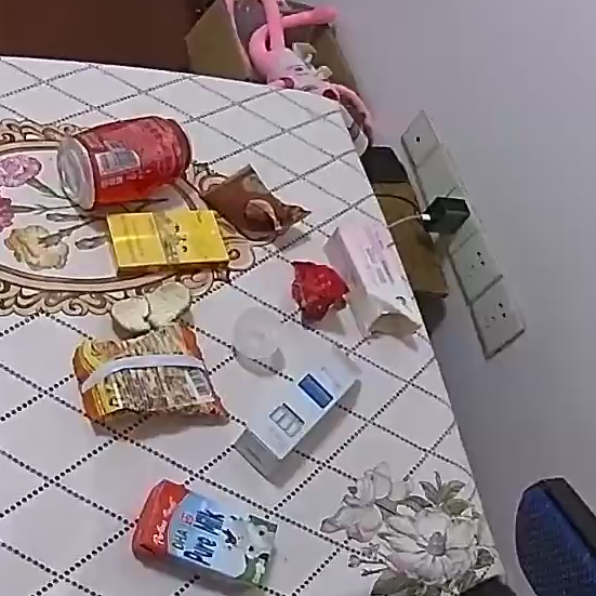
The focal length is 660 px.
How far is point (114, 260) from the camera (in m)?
0.530
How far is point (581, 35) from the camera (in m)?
0.761
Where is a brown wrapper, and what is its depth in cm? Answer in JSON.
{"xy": [253, 199], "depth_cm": 58.1}
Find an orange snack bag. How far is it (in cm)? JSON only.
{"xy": [147, 378], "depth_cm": 45.2}
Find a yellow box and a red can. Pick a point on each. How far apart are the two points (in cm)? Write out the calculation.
Yellow box: pixel (169, 241), depth ≈ 54.4 cm
Red can: pixel (127, 161), depth ≈ 52.2 cm
Offset across the image ≈ 7.1 cm
Depth offset = 54.4 - 52.2 = 2.2 cm
Total distance = sqrt(offset across the image^2 + depth offset^2) = sqrt(7.1^2 + 2.2^2) = 7.4 cm
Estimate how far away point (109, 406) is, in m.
0.432
